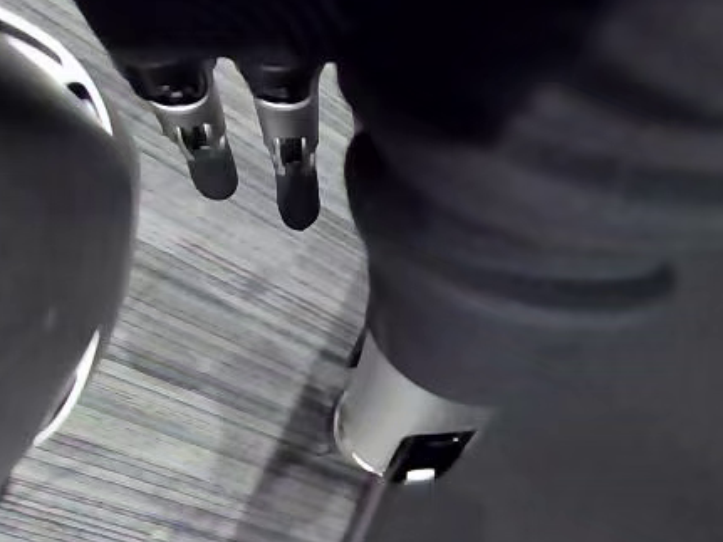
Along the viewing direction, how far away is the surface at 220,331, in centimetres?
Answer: 58.3 centimetres or so.
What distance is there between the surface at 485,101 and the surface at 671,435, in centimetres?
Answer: About 26.2 centimetres.
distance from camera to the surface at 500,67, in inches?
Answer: About 2.4 inches from the camera.
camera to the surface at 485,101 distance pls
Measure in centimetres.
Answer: I'd estimate 6.4 centimetres.
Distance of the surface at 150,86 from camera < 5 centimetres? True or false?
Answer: false
